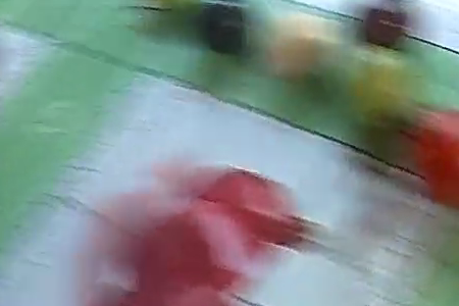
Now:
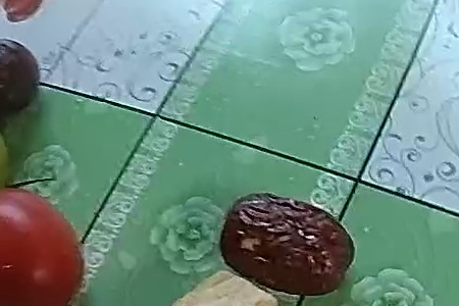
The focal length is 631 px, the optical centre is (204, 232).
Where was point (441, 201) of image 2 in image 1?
out of view
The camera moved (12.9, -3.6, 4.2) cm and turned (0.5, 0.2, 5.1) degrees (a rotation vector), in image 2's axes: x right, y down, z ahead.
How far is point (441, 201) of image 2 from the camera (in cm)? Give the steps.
Match in image 1: out of view, so can't triangulate
Depth ≈ 14.4 cm
